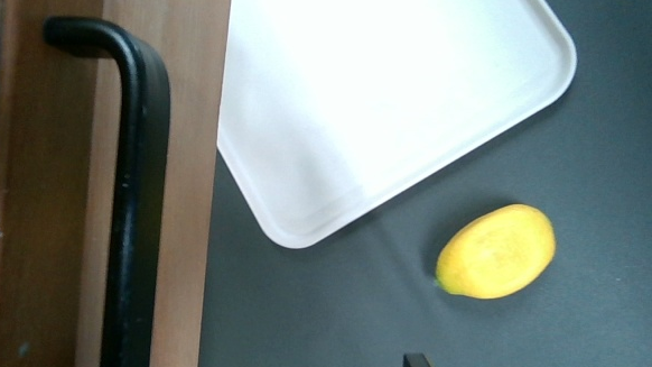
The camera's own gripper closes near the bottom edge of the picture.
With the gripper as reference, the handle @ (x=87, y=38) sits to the left.
